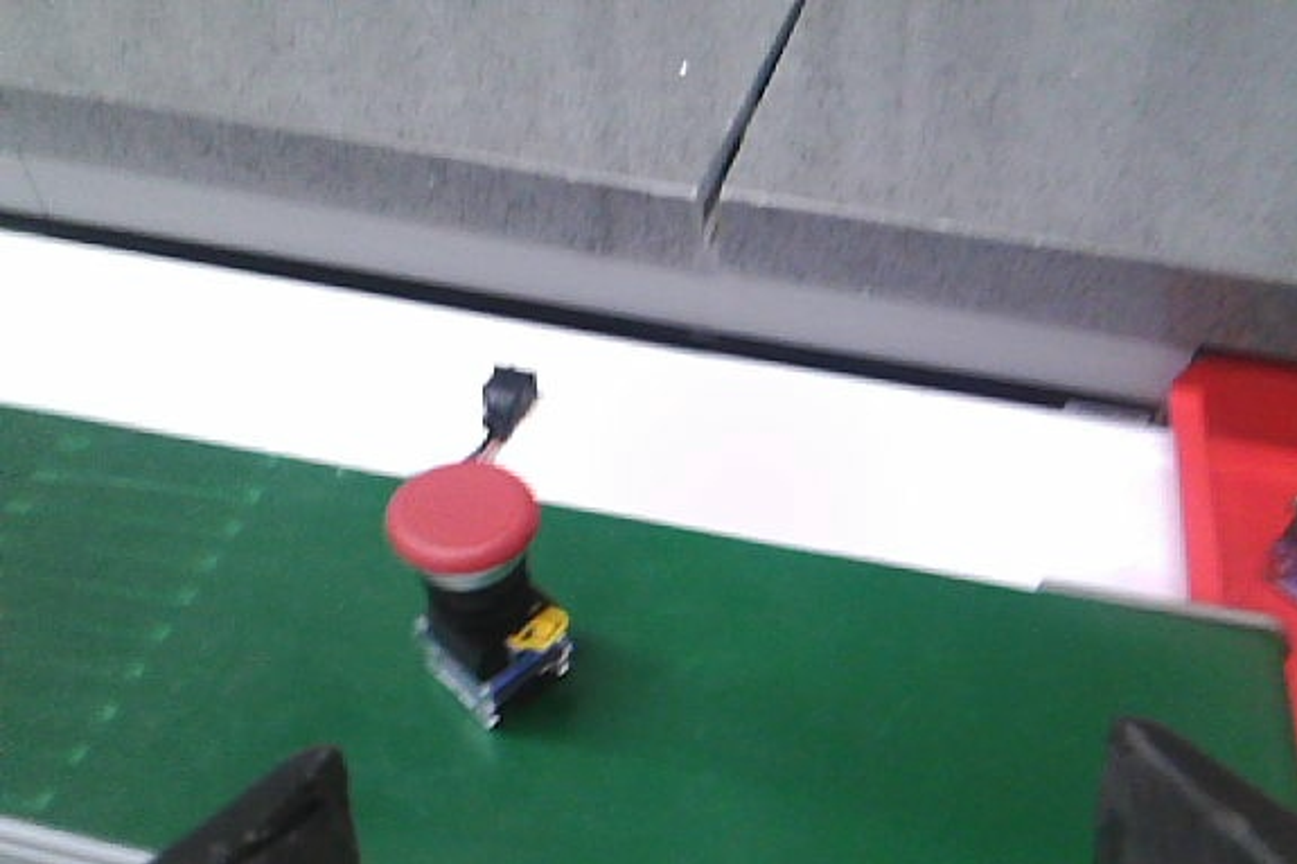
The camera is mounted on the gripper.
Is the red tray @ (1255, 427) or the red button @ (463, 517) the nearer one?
The red button
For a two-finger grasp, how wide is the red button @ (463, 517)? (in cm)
Around 3.5 cm
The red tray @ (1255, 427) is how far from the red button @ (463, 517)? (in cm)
Around 38.2 cm
